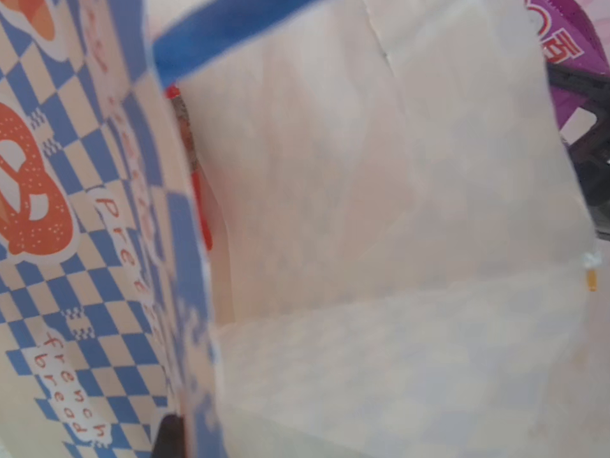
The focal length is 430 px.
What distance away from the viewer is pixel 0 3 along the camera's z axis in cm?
7.3

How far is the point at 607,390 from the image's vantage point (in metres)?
0.783

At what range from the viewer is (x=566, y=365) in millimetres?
723

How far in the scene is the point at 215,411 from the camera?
0.234ft

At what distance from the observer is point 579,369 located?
0.740 metres

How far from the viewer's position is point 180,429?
0.086 metres
